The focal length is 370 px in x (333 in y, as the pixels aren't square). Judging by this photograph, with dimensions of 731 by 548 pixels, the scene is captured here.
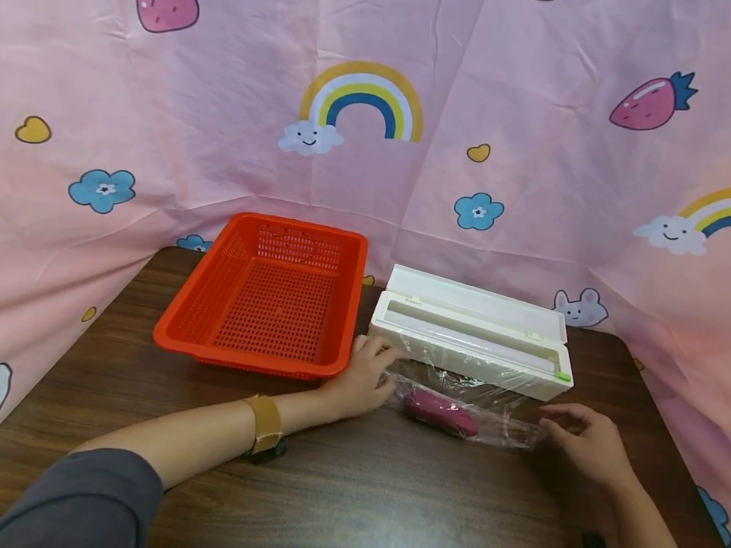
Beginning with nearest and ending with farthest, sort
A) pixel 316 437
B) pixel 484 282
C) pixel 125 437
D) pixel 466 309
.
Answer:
1. pixel 125 437
2. pixel 316 437
3. pixel 466 309
4. pixel 484 282

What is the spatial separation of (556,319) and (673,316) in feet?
0.57

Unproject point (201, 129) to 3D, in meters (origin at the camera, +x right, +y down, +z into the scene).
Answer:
(-0.245, -0.240, 0.544)

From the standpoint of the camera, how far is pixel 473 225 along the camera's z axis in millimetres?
654

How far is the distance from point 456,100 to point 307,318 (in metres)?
0.46

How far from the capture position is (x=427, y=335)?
603mm

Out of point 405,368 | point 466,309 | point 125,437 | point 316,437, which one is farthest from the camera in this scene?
point 466,309

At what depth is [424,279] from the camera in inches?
27.21

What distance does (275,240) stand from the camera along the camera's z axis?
75.0 cm

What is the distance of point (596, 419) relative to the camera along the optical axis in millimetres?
495

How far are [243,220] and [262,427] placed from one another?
17.26 inches

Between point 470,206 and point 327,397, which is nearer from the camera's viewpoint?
point 327,397

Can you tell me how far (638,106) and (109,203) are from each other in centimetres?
74.8

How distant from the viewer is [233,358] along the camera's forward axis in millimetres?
477

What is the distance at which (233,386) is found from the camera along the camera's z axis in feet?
1.80

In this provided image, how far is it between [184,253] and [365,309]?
0.41 metres

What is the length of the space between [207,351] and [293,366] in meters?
0.11

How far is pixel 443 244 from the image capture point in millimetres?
709

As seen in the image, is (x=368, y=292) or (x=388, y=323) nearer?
(x=388, y=323)

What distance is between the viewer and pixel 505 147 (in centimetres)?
55.2

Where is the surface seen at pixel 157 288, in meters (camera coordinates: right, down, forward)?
(-0.390, 0.030, 0.683)

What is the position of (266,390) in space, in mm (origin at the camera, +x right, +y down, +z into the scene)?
(-148, 192, 544)
